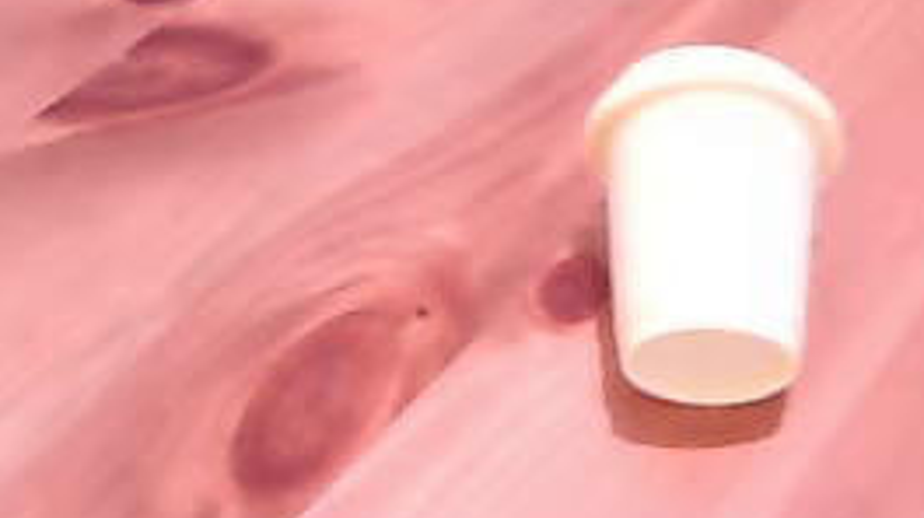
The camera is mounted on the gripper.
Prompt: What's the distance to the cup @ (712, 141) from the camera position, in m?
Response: In camera coordinates, the cup @ (712, 141) has a depth of 0.215 meters.

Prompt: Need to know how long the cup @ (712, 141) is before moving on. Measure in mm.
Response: The length of the cup @ (712, 141) is about 49 millimeters.

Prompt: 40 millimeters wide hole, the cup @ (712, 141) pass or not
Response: yes

